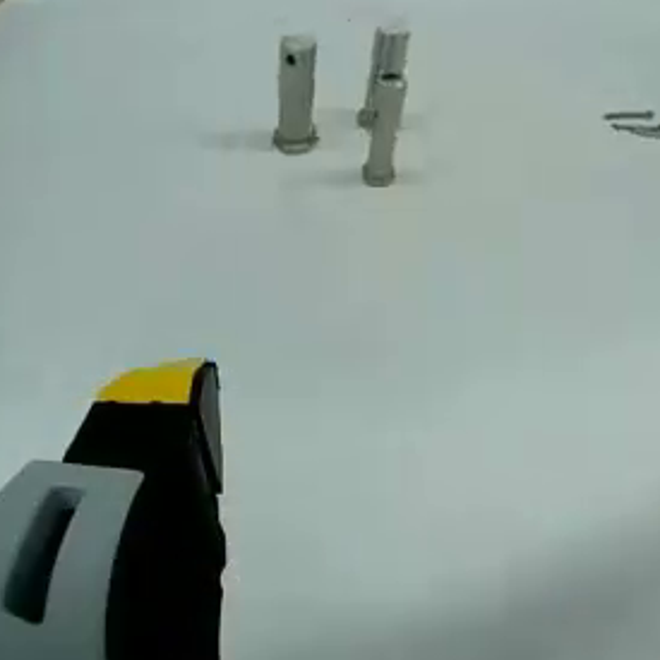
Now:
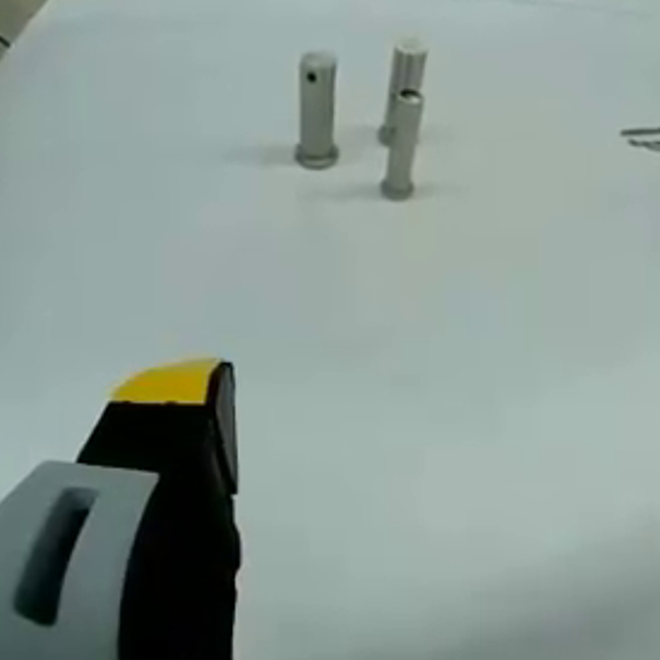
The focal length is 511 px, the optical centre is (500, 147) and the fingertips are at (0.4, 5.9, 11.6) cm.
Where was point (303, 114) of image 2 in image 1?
[282, 97]
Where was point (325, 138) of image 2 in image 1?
[304, 121]
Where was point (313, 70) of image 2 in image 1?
[292, 53]
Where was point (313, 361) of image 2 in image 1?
[291, 350]
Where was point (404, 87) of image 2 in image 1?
[386, 70]
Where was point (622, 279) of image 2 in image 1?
[602, 264]
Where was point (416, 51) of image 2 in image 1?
[398, 32]
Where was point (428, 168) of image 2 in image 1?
[410, 154]
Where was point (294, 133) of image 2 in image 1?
[272, 117]
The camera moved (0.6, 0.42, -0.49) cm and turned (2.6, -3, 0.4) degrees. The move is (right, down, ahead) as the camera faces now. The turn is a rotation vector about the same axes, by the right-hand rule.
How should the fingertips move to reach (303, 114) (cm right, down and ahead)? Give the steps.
In image 1: (282, 97)
Lens distortion: too large to triangulate
Depth ≈ 26.2 cm
Right of the camera ≈ -10.7 cm
Down from the camera ≈ -1.8 cm
From the fingertips = (right, down, depth) − fingertips = (-10.7, -1.8, 26.2) − (0.4, 5.9, 11.6) = (-11.1, -7.7, 14.6) cm
Would the fingertips close on that exact spot? no
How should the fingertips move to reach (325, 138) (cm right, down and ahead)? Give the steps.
In image 1: (304, 121)
Lens distortion: too large to triangulate
Depth ≈ 27.4 cm
Right of the camera ≈ -9.8 cm
Down from the camera ≈ -0.5 cm
From the fingertips = (right, down, depth) − fingertips = (-9.8, -0.5, 27.4) − (0.4, 5.9, 11.6) = (-10.2, -6.4, 15.8) cm
Would the fingertips close on that exact spot? no
